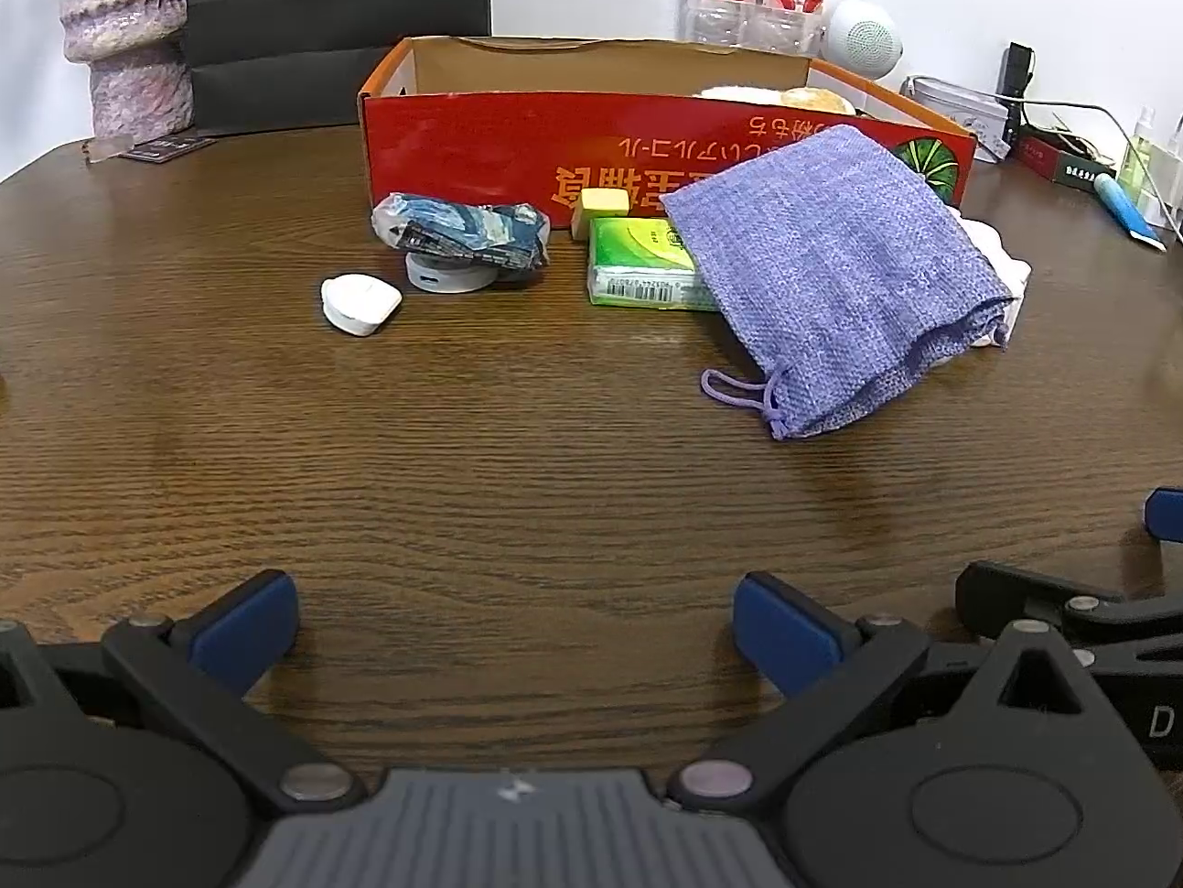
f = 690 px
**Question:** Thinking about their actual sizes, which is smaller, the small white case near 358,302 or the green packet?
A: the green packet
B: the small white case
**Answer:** B

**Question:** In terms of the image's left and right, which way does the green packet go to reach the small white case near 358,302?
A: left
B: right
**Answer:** A

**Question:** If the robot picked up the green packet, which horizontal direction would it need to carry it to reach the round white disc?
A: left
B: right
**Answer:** A

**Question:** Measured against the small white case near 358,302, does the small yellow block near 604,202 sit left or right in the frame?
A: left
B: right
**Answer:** B

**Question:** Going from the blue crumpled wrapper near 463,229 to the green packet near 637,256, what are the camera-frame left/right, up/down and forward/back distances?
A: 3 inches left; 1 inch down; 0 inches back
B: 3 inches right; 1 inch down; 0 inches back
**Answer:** B

